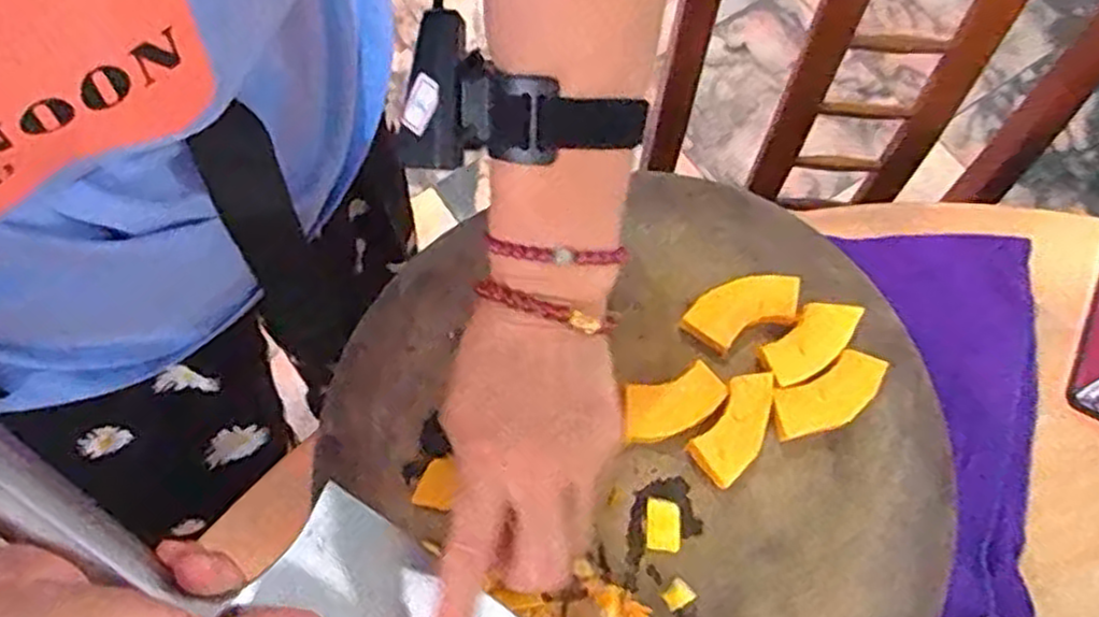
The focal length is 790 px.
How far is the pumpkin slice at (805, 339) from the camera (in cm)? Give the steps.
Edges: (778, 385), (860, 306)
True size ≈ 6.6 cm
Apparent size = √((860 - 778)² + (385 - 306)²) = 114 px
Depth = focal length · true size / apparent size = 790 · 6.6 / 114 = 45.7 cm
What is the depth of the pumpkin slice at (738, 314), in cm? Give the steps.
Edges: (684, 330), (799, 279)
True size ≈ 7.4 cm
Apparent size = √((799 - 684)² + (330 - 279)²) = 126 px
Depth = focal length · true size / apparent size = 790 · 7.4 / 126 = 46.4 cm
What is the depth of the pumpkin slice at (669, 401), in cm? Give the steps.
Edges: (624, 424), (727, 387)
True size ≈ 6.3 cm
Apparent size = √((727 - 624)² + (424 - 387)²) = 109 px
Depth = focal length · true size / apparent size = 790 · 6.3 / 109 = 45.7 cm
